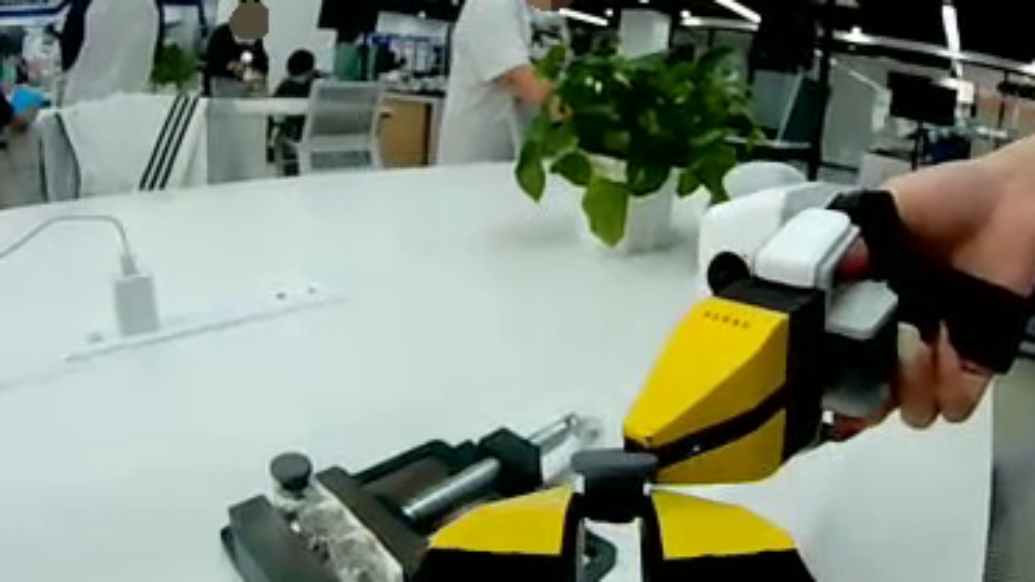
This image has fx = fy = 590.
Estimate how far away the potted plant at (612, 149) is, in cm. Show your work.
Physical size ≈ 29.2 cm
Endpoints: (524, 148), (740, 152)
Apparent size = sqrt((740 - 524)^2 + (152 - 148)^2) = 216 px
Distance = focal length * physical size / apparent size = 590 * 29.2 / 216 = 79.8 cm
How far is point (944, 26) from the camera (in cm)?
499.9
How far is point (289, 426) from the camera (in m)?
0.32
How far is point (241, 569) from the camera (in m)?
0.20
